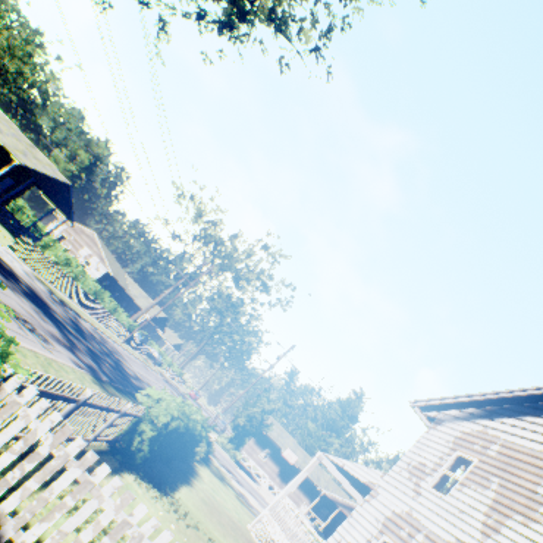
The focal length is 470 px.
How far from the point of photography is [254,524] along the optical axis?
18.7 metres

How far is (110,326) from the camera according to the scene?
1908 inches

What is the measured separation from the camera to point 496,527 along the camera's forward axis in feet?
34.3

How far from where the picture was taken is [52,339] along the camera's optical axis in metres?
17.6

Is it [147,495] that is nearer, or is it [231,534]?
[147,495]

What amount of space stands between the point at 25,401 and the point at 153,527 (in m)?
1.93

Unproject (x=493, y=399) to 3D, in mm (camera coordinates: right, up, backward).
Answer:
(7337, -4284, -14291)

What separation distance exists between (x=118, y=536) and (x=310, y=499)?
182ft

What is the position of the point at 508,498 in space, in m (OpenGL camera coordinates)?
(6.21, -5.97, -10.96)

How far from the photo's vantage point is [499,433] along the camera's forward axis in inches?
519

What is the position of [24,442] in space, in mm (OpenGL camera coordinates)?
(-2591, -1860, -5079)

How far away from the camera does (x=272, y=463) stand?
55.3 metres

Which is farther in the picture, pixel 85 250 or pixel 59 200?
pixel 85 250

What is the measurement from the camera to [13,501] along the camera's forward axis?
4864 mm

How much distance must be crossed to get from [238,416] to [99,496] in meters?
41.8

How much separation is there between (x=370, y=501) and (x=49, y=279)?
28709 mm

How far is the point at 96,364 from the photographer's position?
21.5m

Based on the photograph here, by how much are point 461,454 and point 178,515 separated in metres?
8.63

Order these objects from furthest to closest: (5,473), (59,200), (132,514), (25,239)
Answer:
(59,200)
(25,239)
(5,473)
(132,514)

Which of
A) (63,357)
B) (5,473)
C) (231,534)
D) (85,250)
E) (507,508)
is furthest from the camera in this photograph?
(85,250)

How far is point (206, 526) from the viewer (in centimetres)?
1295

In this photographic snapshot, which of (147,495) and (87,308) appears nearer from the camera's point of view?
(147,495)

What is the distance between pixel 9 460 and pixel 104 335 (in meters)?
36.1
